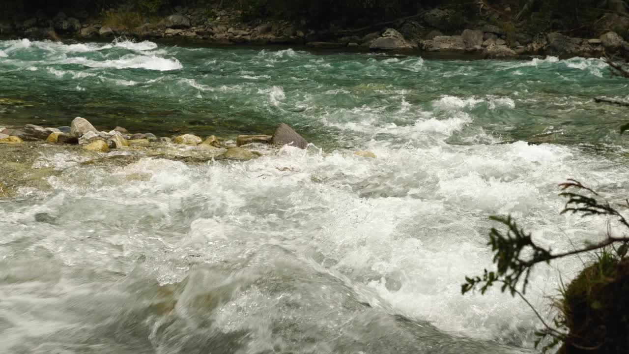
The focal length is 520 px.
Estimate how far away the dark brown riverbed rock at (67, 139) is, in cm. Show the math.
Endpoints: (57, 137), (78, 139)
True size: about 29.1 cm
Apparent size = sqrt((78 - 57)^2 + (139 - 137)^2) = 21 px
Distance from the camera = focal length * true size / apparent size = 520 * 29.1 / 21 = 720.6 cm
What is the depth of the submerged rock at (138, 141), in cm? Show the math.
Endpoints: (128, 143), (149, 141)
True size: about 29.6 cm
Apparent size = sqrt((149 - 128)^2 + (143 - 141)^2) = 21 px
Distance from the camera = focal length * true size / apparent size = 520 * 29.6 / 21 = 733.0 cm
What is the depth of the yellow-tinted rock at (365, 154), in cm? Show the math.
Endpoints: (354, 152), (375, 155)
True size: about 27.5 cm
Apparent size = sqrt((375 - 354)^2 + (155 - 152)^2) = 21 px
Distance from the camera = focal length * true size / apparent size = 520 * 27.5 / 21 = 681.0 cm
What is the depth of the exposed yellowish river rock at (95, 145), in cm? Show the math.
Endpoints: (82, 146), (108, 146)
True size: about 32.7 cm
Apparent size = 108 - 82 = 26 px
Distance from the camera = focal length * true size / apparent size = 520 * 32.7 / 26 = 654.0 cm
